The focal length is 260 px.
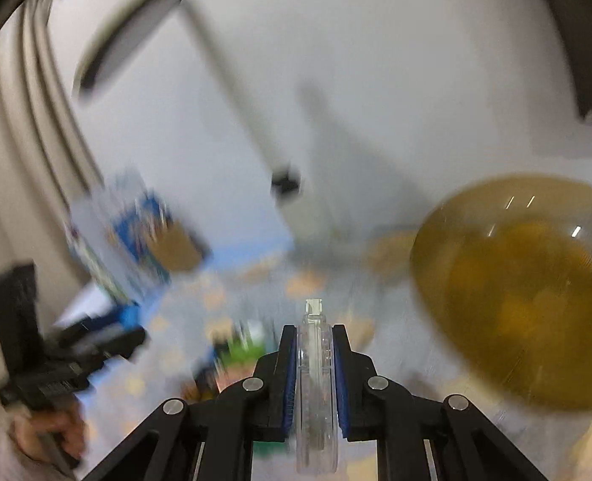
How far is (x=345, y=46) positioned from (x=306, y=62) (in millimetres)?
51

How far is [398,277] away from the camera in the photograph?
262mm

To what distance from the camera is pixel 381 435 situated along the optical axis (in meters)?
0.056

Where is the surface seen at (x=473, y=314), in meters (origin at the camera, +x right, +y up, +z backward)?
(0.150, -0.059, -0.174)

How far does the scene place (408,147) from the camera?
279 mm

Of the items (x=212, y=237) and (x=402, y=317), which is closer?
(x=402, y=317)

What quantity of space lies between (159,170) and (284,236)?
0.309 meters

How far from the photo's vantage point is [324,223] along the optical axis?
402 mm

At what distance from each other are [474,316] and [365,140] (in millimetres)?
233

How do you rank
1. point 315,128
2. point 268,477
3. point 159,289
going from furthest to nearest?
point 159,289, point 315,128, point 268,477

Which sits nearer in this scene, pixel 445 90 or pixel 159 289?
pixel 445 90

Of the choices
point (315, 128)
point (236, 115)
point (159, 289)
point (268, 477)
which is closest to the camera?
point (268, 477)

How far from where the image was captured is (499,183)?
21.3 cm

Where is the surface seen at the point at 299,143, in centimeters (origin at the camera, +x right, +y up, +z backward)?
(0.4, 13.2, -33.3)

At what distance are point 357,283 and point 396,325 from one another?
0.232 feet

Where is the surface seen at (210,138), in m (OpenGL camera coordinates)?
(-0.139, 0.168, -0.383)

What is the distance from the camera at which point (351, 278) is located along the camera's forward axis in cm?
28.3

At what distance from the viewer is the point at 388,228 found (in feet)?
1.172

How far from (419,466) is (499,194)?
0.929 feet

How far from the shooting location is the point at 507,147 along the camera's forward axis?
0.710ft

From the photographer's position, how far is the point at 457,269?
0.709 feet

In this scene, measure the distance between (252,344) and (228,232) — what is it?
0.301 m

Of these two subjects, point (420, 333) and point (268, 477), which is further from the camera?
point (420, 333)
